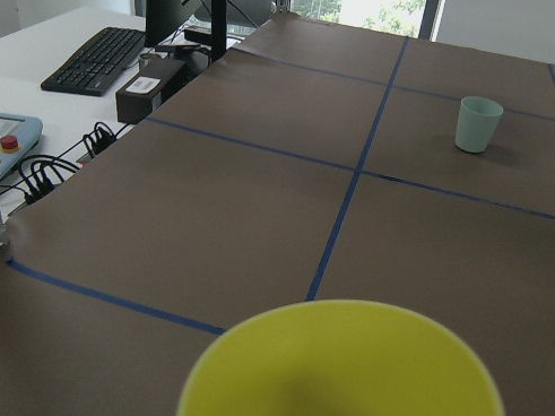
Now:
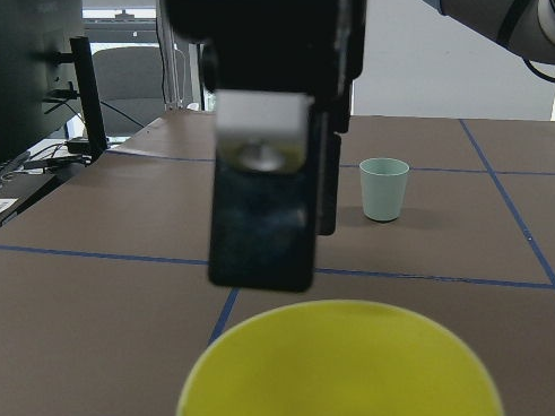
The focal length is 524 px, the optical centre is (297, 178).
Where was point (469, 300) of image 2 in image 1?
[534, 227]
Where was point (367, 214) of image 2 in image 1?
[458, 144]
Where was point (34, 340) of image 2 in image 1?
[208, 198]
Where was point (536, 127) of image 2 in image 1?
out of view
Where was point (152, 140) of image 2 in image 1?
[267, 42]
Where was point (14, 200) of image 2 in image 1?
[157, 81]
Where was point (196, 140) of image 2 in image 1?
[306, 49]
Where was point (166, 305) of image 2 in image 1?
[299, 190]
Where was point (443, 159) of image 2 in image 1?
[528, 104]
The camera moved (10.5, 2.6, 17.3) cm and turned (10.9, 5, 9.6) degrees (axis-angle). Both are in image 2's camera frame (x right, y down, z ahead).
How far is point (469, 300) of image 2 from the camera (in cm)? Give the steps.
Same point in image 1: (534, 227)
Lens distortion: small
With the camera's turn undone = (534, 227) rotated by (-10.9, -5, -9.6) degrees = (500, 290)
Parallax in x = 500 - 469 = 31 px
Pixels from centre = 500 - 297 = 203 px
Depth = (focal length × move right - pixels from centre × move ahead) / parallax = (524 × 10.5 - 203 × 17.3) / 31 = (5502 - 3511.9) / 31 = 1990.1 / 31 = 64.2 cm
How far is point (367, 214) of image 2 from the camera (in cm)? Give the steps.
Same point in image 1: (458, 144)
Lens distortion: small
With the camera's turn undone = (458, 144) rotated by (-10.9, -5, -9.6) degrees = (410, 221)
Parallax in x = 410 - 367 = 43 px
Pixels from centre = 410 - 297 = 113 px
Depth = (focal length × move right - pixels from centre × move ahead) / parallax = (524 × 10.5 - 113 × 17.3) / 43 = (5502 - 1954.9) / 43 = 3547.1 / 43 = 82.5 cm
